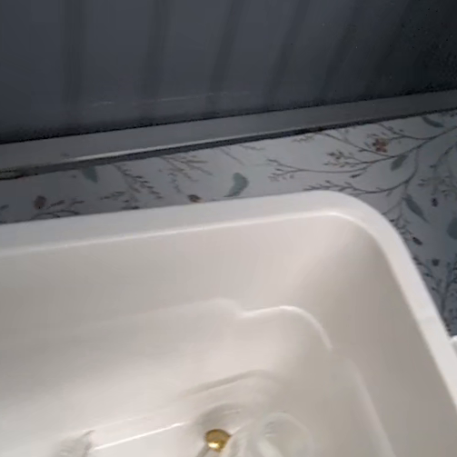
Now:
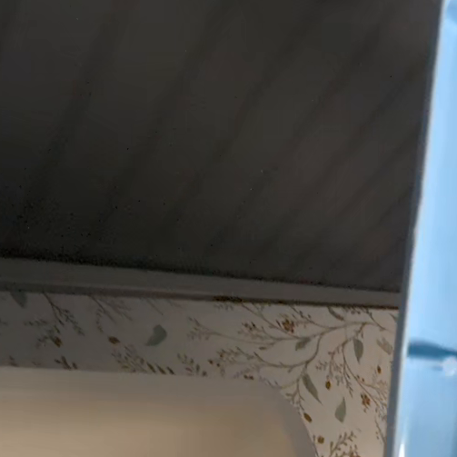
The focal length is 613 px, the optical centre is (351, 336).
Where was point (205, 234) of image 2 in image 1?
[266, 62]
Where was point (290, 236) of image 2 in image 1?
[361, 42]
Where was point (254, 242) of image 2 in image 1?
[322, 58]
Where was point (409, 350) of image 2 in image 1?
moved
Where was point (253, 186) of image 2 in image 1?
out of view
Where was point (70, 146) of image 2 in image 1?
out of view
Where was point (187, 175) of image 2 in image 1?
out of view
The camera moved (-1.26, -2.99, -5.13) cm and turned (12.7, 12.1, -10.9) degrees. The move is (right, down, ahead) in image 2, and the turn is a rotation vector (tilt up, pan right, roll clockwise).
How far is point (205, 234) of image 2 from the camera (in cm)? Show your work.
Same point in image 1: (266, 62)
Lens distortion: small, but non-square pixels can throw off triangulation
Depth by eye ≈ 57.1 cm
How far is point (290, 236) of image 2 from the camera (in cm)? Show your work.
Same point in image 1: (361, 42)
Lens distortion: small, but non-square pixels can throw off triangulation
Depth by eye ≈ 62.7 cm
